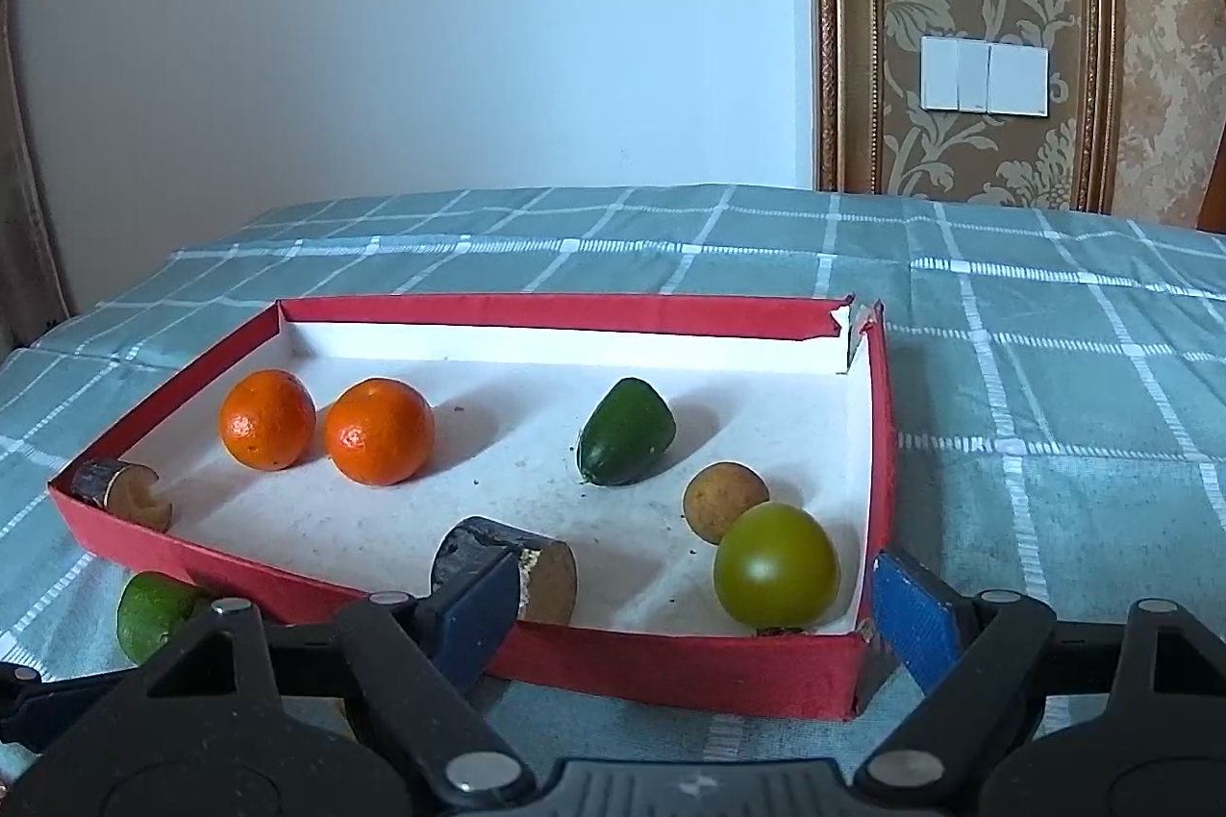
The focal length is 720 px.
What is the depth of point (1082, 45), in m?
0.731
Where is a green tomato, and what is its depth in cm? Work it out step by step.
Location: (775, 564)
Endpoints: (713, 565), (838, 565)
Apparent size = 838 - 713 = 125 px
Actual size ~ 3.3 cm
Distance = focal length * actual size / apparent size = 720 * 3.3 / 125 = 19.0 cm
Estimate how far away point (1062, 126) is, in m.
0.780
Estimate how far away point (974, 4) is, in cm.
70.8
